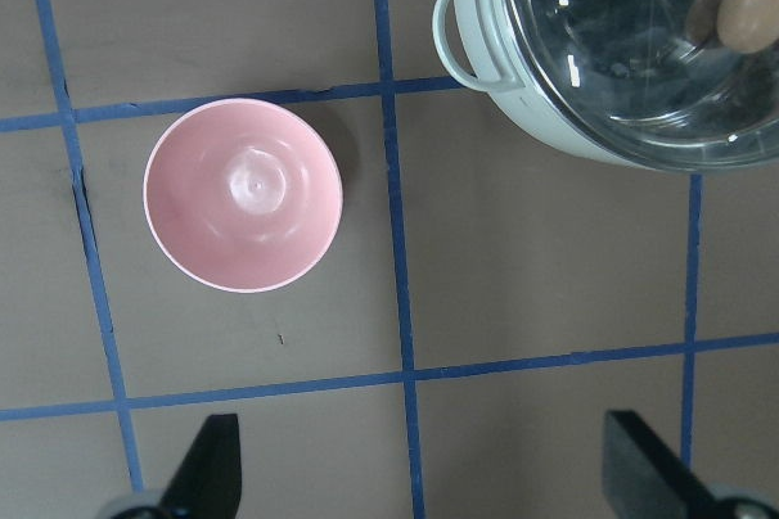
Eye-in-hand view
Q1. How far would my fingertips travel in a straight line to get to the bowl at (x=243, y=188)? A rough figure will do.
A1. About 32 centimeters

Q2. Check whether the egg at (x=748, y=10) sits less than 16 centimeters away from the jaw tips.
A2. No

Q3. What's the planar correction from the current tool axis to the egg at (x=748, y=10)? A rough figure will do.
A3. 23 centimeters right, 16 centimeters up

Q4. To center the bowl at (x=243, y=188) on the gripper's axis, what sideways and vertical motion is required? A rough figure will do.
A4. 11 centimeters left, 5 centimeters up

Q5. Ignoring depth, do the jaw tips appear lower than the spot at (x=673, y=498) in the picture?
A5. No

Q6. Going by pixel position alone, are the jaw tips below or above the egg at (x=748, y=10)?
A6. Below

